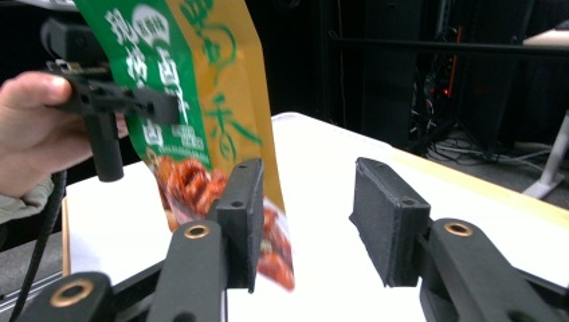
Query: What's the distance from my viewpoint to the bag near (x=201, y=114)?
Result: 192 mm
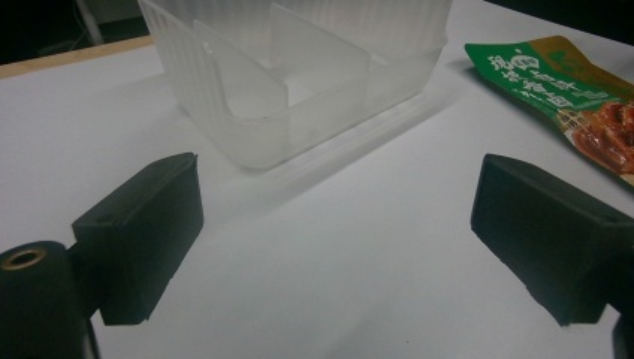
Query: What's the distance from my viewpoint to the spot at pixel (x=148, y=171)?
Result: 82 mm
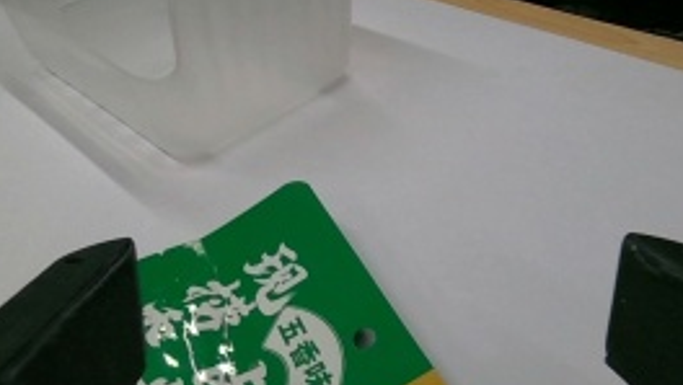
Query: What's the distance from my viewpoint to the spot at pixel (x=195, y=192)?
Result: 277 mm
